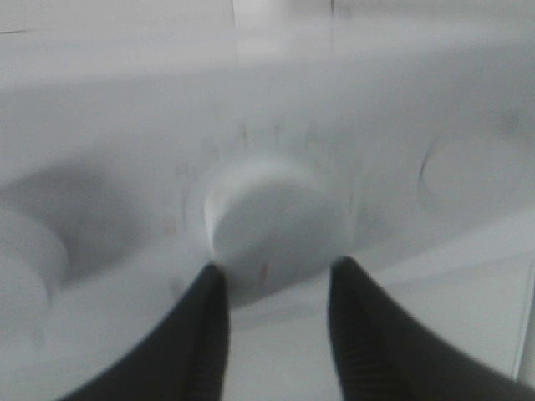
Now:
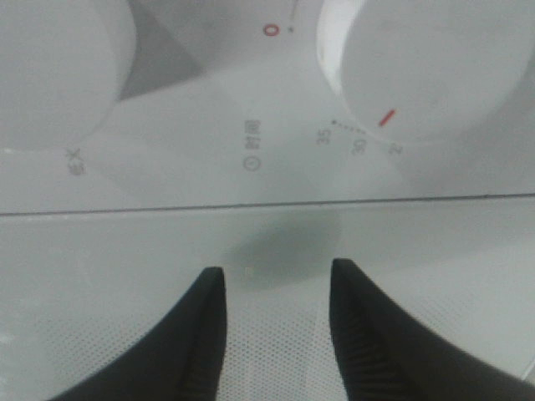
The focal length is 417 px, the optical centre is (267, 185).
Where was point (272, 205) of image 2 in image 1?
hidden
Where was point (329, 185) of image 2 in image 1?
[242, 315]
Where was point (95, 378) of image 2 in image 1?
on the gripper
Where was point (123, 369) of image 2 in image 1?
on the gripper
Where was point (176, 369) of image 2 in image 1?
on the gripper
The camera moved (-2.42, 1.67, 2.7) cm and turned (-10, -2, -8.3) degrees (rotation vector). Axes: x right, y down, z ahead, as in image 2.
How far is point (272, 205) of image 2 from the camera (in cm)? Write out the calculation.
Match in image 1: hidden, so can't triangulate
Depth ≈ 11.6 cm
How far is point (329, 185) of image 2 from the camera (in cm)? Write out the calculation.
Match in image 1: (242, 315)
Lens distortion: small
Corrected for the turn = (242, 315) rotated by (10, 2, 8.3) degrees = (245, 235)
Parallax in x = 245 - 329 = -84 px
Pixels from centre = 245 - 267 = -22 px
Depth = (focal length × move right - pixels from centre × move ahead) / parallax = (417 × (-2.42) - (-22) × 2.7) / (-84) = (-1009.14 - (-59.4)) / (-84) = -949.74 / (-84) = 11.3 cm
